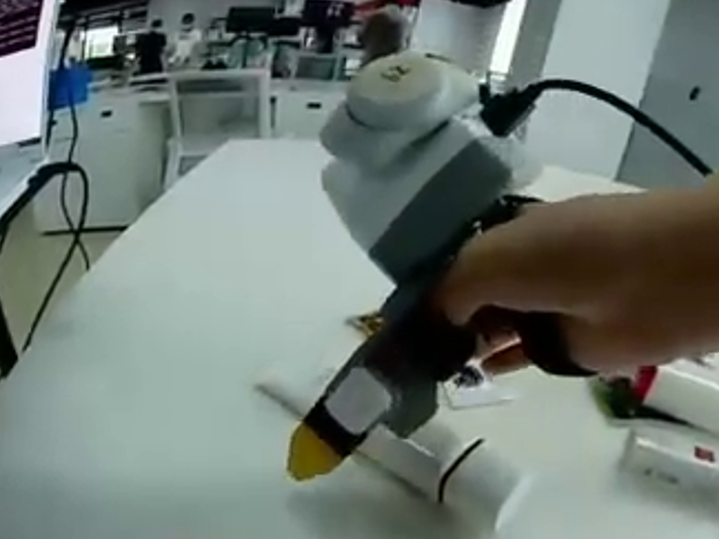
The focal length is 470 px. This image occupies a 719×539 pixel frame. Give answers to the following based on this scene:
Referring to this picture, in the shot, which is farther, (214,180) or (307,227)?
(214,180)

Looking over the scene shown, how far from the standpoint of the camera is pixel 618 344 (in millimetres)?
132

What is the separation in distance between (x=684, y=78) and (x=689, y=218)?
381.6 cm

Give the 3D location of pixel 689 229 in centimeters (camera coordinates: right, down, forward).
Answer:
(8.9, -1.5, 10.7)

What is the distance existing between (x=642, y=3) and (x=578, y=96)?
2.688ft

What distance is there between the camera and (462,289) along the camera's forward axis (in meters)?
0.160

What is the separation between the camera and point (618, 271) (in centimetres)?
12.0

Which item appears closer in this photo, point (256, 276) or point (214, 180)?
point (256, 276)

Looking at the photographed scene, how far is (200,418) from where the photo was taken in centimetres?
28.8

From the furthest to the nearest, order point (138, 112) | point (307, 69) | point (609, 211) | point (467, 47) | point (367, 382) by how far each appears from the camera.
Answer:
point (467, 47) → point (307, 69) → point (138, 112) → point (367, 382) → point (609, 211)

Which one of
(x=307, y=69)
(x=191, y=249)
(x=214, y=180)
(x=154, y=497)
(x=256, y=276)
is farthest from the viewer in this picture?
(x=307, y=69)

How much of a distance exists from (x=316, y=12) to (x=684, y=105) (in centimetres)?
375.2

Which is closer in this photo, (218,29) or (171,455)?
(171,455)

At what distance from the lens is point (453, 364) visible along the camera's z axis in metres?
0.183

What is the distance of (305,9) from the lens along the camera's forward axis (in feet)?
15.065

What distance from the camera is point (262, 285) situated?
1.483ft

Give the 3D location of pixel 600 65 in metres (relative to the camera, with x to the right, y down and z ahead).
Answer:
(1.377, -1.372, 2.496)

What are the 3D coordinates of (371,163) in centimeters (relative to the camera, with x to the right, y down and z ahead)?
(0.3, -3.9, 17.2)

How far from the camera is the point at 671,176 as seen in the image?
114.02 inches

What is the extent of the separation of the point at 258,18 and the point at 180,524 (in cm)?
627.1

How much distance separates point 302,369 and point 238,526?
0.138m

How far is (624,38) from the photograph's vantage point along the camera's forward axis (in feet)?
7.877

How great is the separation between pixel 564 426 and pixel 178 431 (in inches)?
10.29
